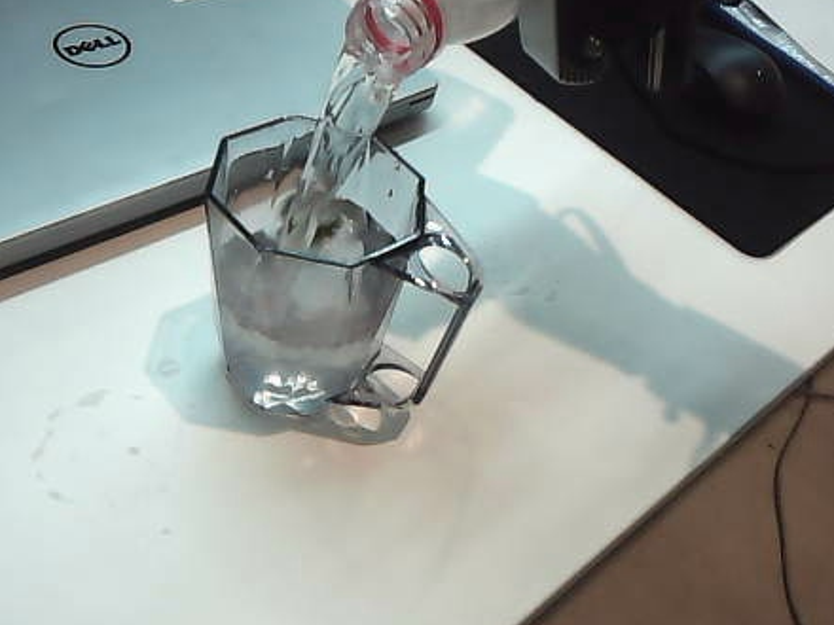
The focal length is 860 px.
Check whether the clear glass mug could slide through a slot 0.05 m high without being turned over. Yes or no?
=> no
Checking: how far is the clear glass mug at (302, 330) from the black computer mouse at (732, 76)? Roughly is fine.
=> about 0.39 m
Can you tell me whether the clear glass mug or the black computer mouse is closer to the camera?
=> the clear glass mug
